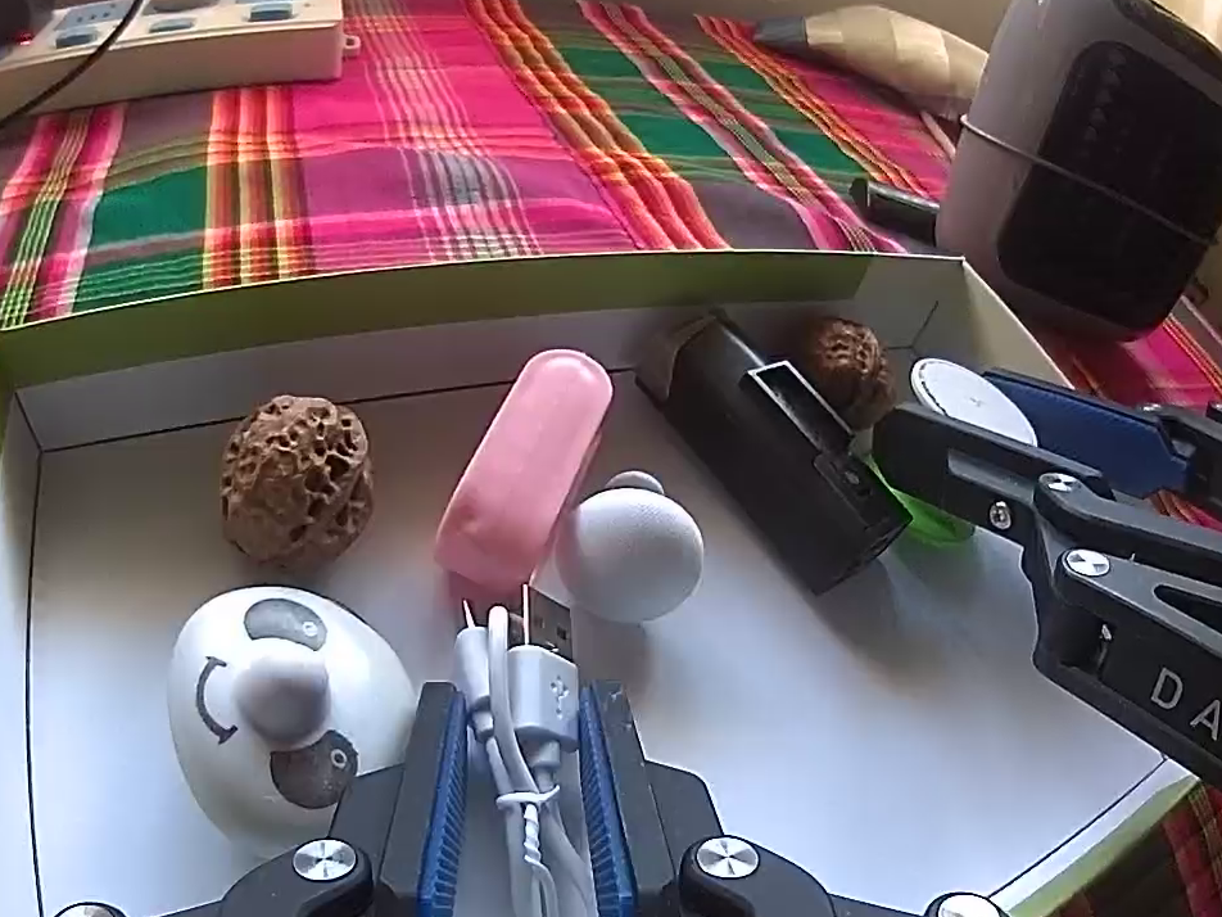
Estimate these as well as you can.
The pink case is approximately 2cm in width.
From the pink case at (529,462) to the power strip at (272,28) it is 24cm.
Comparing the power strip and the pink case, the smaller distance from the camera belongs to the pink case.
